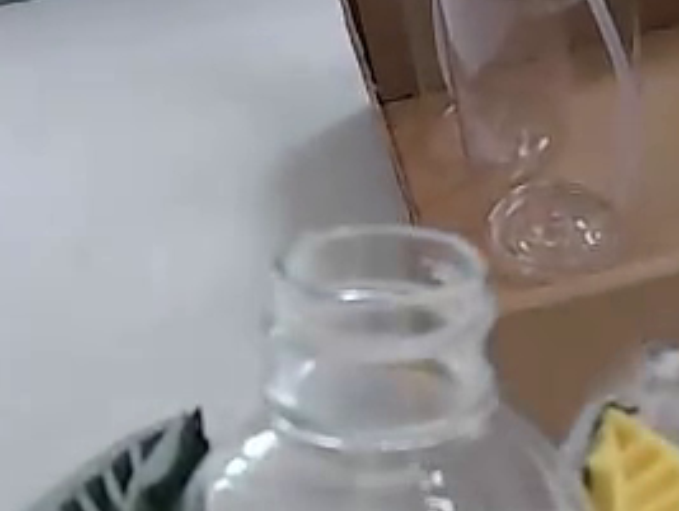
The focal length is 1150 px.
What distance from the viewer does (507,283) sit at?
0.282 m

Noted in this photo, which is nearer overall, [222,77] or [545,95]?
[545,95]

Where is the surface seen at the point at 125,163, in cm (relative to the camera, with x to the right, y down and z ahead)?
(-6.8, -2.9, 36.2)

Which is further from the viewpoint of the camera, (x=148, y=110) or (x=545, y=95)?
(x=148, y=110)

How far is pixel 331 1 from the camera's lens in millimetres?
410

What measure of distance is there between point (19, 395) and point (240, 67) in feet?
0.482

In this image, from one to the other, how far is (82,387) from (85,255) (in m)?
0.053

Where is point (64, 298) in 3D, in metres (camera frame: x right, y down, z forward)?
(-0.077, 0.012, 0.320)

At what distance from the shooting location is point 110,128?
38.0 cm

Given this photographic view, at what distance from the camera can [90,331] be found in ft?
1.009

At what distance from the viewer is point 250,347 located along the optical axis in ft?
0.951

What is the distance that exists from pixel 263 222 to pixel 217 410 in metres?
0.068

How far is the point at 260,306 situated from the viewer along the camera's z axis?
0.300 m

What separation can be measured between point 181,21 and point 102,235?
117 mm

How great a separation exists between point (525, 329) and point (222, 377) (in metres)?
0.094

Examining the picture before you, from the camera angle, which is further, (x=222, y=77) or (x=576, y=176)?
(x=222, y=77)

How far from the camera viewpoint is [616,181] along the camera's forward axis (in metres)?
0.293

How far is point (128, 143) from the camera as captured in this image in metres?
0.370

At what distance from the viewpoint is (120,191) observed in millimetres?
352

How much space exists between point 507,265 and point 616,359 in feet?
0.209

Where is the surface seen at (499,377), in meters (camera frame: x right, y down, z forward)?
(0.031, 0.024, 0.224)
